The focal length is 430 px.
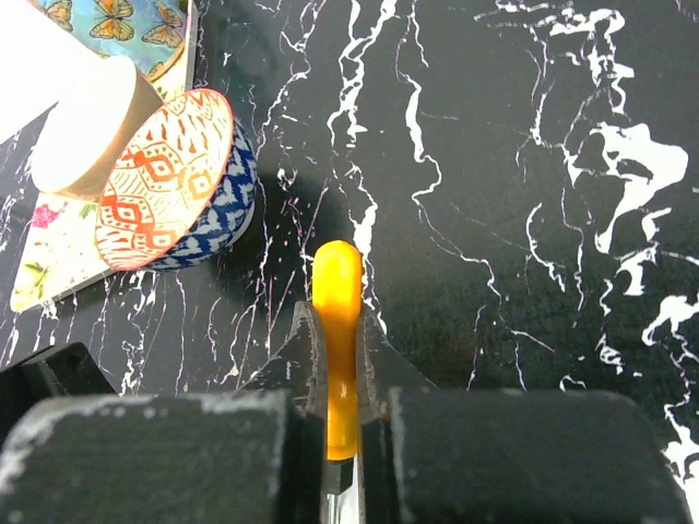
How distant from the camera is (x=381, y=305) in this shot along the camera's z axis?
207mm

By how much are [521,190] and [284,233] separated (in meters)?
0.136

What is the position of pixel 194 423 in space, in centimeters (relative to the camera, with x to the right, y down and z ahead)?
(-1.3, 1.3, 3.5)

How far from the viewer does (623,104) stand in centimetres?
18.0

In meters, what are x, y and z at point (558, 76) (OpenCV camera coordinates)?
(0.097, -0.090, 0.200)

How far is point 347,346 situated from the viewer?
0.130 meters

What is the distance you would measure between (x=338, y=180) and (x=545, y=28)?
0.432 feet

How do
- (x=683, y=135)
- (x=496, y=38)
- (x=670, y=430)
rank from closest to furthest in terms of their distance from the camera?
(x=670, y=430)
(x=683, y=135)
(x=496, y=38)

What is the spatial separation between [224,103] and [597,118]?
187 mm

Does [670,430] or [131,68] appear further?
[131,68]

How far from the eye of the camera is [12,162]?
0.572m

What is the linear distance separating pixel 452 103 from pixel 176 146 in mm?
185

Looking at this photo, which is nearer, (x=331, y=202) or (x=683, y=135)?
(x=683, y=135)

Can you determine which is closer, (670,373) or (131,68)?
(670,373)

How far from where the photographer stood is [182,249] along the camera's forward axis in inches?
8.67

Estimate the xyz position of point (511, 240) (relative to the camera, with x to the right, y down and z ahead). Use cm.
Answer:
(6.8, -1.1, 18.5)

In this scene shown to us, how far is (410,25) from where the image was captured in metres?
0.264

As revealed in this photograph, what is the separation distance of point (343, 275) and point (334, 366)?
0.028m

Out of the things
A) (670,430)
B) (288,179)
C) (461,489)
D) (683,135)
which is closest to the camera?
(461,489)

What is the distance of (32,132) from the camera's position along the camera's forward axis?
22.53 inches

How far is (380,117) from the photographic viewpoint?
250 mm

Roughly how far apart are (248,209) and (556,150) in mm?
161

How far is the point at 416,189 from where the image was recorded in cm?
21.9
